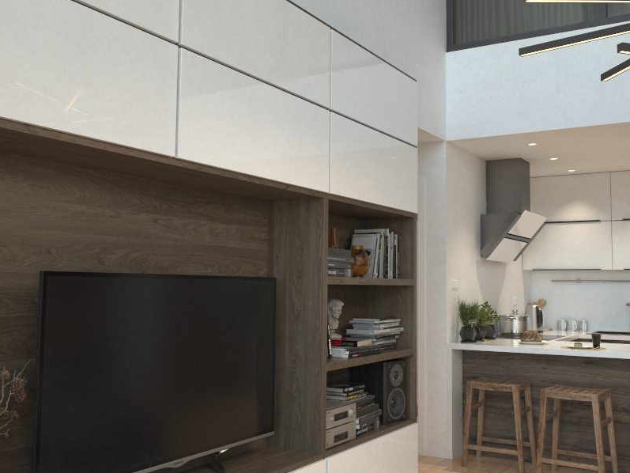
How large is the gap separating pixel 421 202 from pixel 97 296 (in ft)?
11.6

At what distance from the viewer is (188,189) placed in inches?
114

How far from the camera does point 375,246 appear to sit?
151 inches

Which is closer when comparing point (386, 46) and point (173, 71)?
point (173, 71)

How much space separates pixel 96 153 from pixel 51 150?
0.43 feet

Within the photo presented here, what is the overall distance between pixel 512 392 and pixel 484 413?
266mm

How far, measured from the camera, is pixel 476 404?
5125 millimetres

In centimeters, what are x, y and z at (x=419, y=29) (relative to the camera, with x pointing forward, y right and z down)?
(502, 75, -149)

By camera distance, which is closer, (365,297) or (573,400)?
(365,297)

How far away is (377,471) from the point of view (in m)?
3.53

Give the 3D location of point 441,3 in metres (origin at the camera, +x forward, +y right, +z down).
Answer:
(5.40, 0.98, -1.81)

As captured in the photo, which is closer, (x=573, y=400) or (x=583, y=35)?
(x=583, y=35)

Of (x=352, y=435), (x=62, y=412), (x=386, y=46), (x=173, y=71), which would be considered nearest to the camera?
(x=62, y=412)

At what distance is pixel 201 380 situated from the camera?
2.73 metres

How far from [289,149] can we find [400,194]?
1.09 m

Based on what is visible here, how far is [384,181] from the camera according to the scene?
3693 millimetres

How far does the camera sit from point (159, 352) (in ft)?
8.35

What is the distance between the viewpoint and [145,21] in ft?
7.41

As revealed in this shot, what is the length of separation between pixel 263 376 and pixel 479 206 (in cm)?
348

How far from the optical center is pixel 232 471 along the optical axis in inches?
111

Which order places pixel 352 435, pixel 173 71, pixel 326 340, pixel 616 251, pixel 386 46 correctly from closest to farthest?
pixel 173 71 → pixel 326 340 → pixel 352 435 → pixel 386 46 → pixel 616 251

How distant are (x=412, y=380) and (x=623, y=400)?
5.91ft

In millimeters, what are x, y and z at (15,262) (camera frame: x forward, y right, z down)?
(2219, -936, 80)
